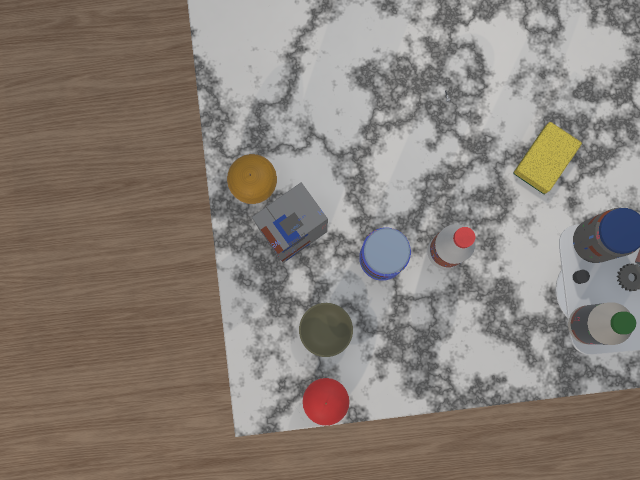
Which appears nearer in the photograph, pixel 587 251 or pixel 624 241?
pixel 624 241

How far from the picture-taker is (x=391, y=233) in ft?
4.854

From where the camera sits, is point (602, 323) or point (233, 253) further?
point (233, 253)

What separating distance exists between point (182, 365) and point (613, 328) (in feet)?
4.006

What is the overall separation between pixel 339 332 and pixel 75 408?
900 mm

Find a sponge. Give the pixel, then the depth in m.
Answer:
(547, 158), 1.588 m

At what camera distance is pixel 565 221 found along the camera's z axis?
63.60 inches

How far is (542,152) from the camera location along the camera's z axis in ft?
5.213

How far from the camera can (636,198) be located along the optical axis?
5.311 ft

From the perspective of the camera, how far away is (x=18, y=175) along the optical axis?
227.6 cm

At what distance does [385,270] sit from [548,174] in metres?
0.339

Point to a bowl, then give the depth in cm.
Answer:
[326,329], 159.4 cm

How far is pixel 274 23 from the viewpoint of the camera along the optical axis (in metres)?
1.654

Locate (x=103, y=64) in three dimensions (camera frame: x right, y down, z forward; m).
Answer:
(-0.525, -0.425, 2.303)

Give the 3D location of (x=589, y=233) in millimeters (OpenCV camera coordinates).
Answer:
(379, -9, 1337)

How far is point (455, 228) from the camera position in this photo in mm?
1450

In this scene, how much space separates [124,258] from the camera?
225.4cm

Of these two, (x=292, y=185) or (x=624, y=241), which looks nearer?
(x=624, y=241)

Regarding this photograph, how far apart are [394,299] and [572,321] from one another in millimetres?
322
